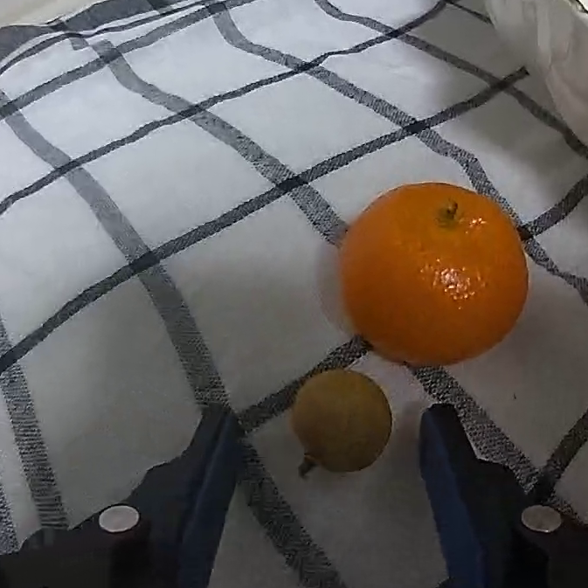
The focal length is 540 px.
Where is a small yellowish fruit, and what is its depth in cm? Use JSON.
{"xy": [340, 421], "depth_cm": 11.3}
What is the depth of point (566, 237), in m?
0.165
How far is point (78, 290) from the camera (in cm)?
15.5
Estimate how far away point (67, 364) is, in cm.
14.0
